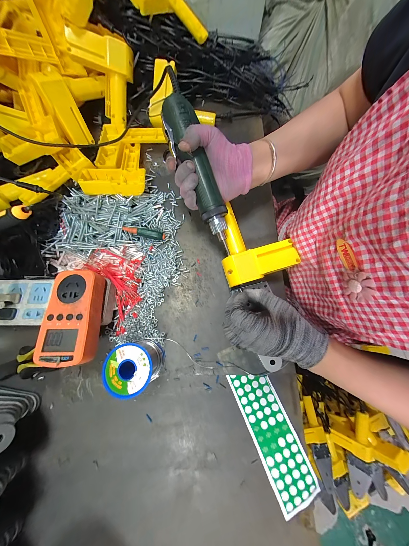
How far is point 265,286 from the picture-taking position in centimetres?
29.3

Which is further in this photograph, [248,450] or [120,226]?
[120,226]

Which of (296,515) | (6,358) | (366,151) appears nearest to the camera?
(366,151)

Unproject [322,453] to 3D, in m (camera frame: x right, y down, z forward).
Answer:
(0.444, 0.680, 0.678)

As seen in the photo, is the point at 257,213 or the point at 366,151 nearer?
the point at 366,151

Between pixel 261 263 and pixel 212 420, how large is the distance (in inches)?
9.95

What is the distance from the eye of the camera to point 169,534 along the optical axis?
24.5cm

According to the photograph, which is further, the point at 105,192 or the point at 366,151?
the point at 105,192

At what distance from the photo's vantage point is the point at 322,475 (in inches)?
26.25

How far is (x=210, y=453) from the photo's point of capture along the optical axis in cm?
26.6

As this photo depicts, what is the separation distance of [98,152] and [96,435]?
516 mm

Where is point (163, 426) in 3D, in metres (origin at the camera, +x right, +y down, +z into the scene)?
(-0.063, 0.237, 0.277)

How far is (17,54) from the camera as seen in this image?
1.082 ft

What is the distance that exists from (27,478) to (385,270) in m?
0.54

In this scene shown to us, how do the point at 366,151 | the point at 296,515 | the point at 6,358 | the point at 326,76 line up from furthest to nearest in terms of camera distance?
the point at 326,76 → the point at 6,358 → the point at 296,515 → the point at 366,151

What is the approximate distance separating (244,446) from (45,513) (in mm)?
296

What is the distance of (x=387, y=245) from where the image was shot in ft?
0.52

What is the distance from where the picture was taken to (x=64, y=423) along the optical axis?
0.935ft

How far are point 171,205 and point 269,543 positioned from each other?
53.6 centimetres

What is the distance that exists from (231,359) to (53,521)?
33.0 centimetres

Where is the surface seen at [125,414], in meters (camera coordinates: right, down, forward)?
(-0.125, 0.221, 0.282)

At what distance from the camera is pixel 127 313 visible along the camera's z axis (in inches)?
12.30

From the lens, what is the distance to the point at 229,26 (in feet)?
1.51
